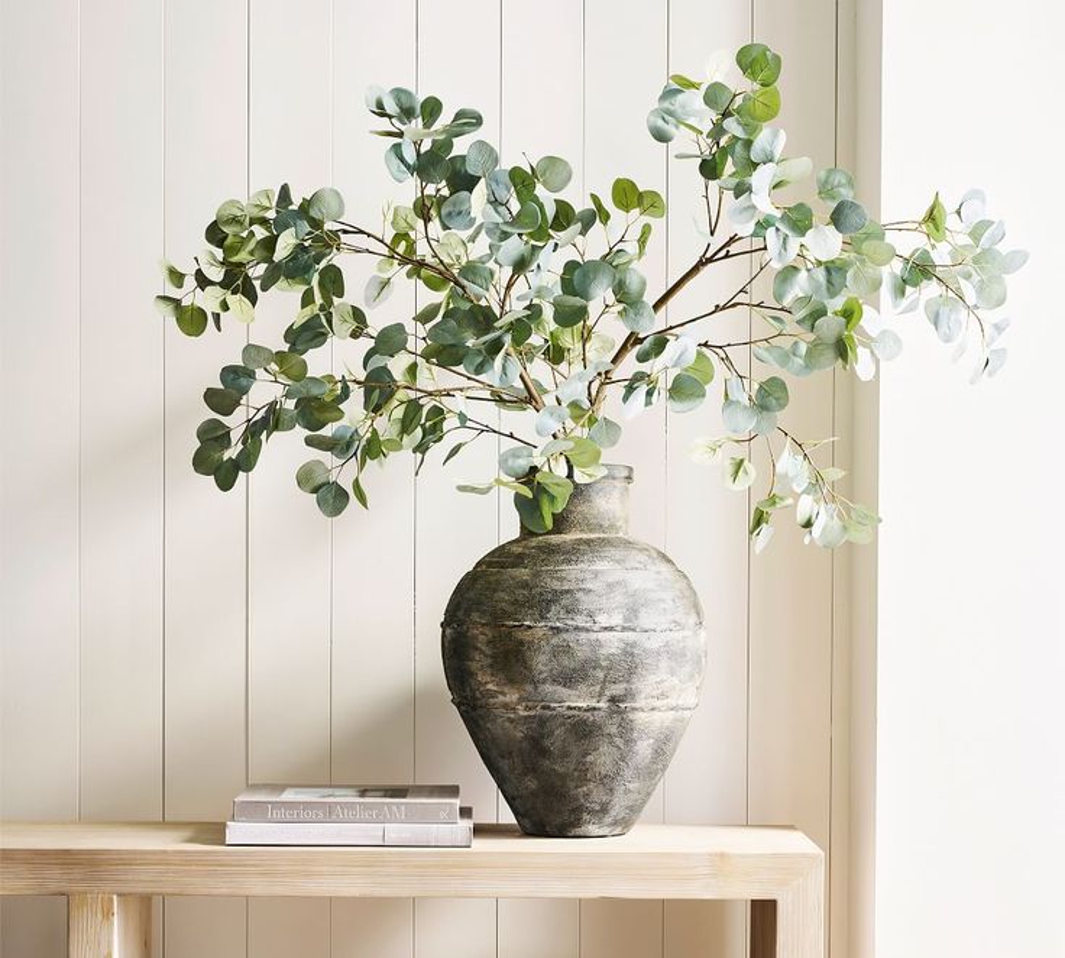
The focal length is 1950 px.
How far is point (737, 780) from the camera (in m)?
3.080
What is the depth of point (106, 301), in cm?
312.3
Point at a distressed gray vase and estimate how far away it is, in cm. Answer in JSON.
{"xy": [576, 666], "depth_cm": 261.8}
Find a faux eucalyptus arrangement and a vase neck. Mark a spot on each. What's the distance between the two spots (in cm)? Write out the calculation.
Faux eucalyptus arrangement: at (576, 304), depth ≈ 252.1 cm
Vase neck: at (596, 507), depth ≈ 274.9 cm
Difference in the image plane ≈ 26.7 cm
Depth difference = 274.9 - 252.1 = 22.8 cm
Straight-line distance = sqrt(difference in the image plane^2 + depth difference^2) = sqrt(26.7^2 + 22.8^2) = 35.1 cm
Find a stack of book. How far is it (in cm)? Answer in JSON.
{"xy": [350, 816], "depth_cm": 267.1}
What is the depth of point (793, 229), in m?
2.456
